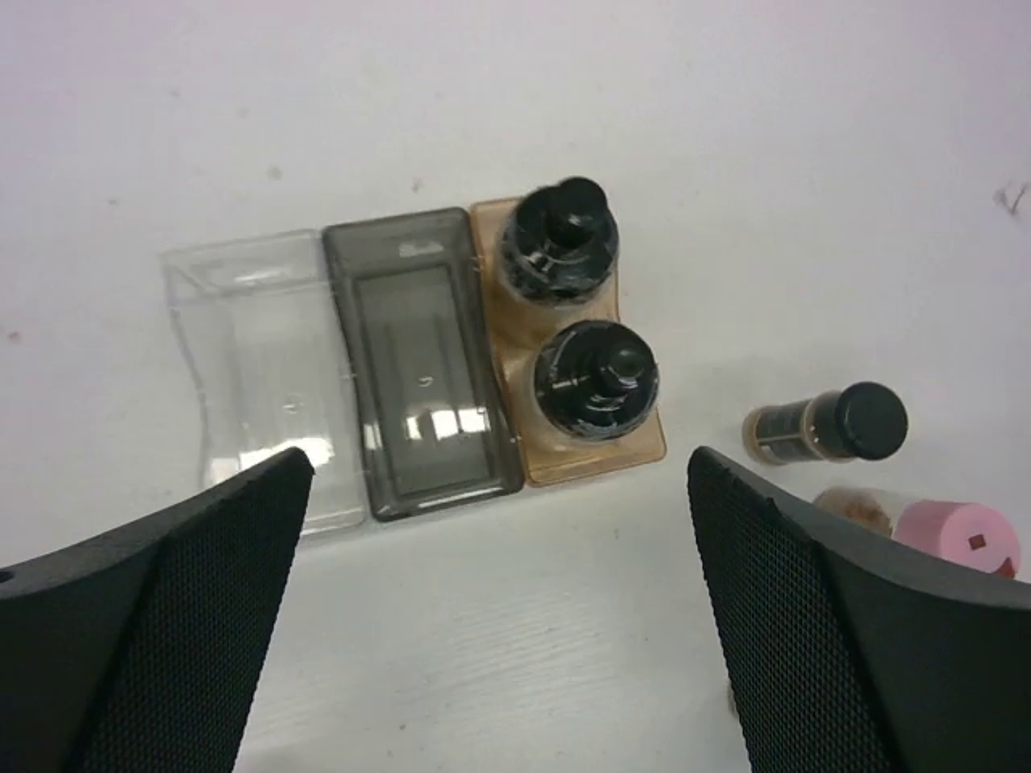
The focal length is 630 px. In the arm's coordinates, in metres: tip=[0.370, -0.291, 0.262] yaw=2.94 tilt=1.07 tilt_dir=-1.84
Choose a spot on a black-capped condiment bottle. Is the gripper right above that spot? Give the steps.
Black-capped condiment bottle: pixel (559, 234)
Spot straight below the gripper: (451, 518)
Gap right in the picture ≈ 0.040 m
Gap up in the picture ≈ 0.124 m
Picture right, in the arm's axes = (cos(yaw), sin(yaw)) = (cos(2.94), sin(2.94)) = (-0.980, 0.200)
Picture up, in the arm's axes = (-sin(yaw), cos(yaw)) = (-0.200, -0.980)
Move = gap right * picture right + gap up * picture up = 0.040 * (-0.980, 0.200) + 0.124 * (-0.200, -0.980) = (-0.064, -0.114) m
Goal = tip + move = (0.370, -0.291) + (-0.064, -0.114) = (0.306, -0.405) m
Distance to move = sqrt((-0.064)^2 + (-0.114)^2) = 0.131 m
Lined up (within 0.02 m)? 0.131 >= 0.02, so no
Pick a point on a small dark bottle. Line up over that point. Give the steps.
Small dark bottle: pixel (861, 422)
Spot straight below the gripper: (451, 518)
Gap right in the picture ≈ 0.203 m
Gap up in the picture ≈ 0.048 m
Picture right, in the arm's axes = (cos(yaw), sin(yaw)) = (cos(2.94), sin(2.94)) = (-0.980, 0.200)
Picture up, in the arm's axes = (-sin(yaw), cos(yaw)) = (-0.200, -0.980)
Move = gap right * picture right + gap up * picture up = 0.203 * (-0.980, 0.200) + 0.048 * (-0.200, -0.980) = (-0.209, -0.006) m
Goal = tip + move = (0.370, -0.291) + (-0.209, -0.006) = (0.161, -0.297) m
Distance to move = sqrt((-0.209)^2 + (-0.006)^2) = 0.209 m
Lined up already (within 0.02 m)? 0.209 >= 0.02, so no
